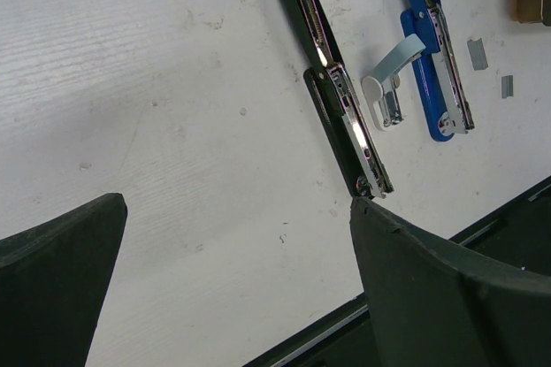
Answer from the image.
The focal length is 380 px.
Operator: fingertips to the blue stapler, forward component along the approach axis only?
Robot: 26.5 cm
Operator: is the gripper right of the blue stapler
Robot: No
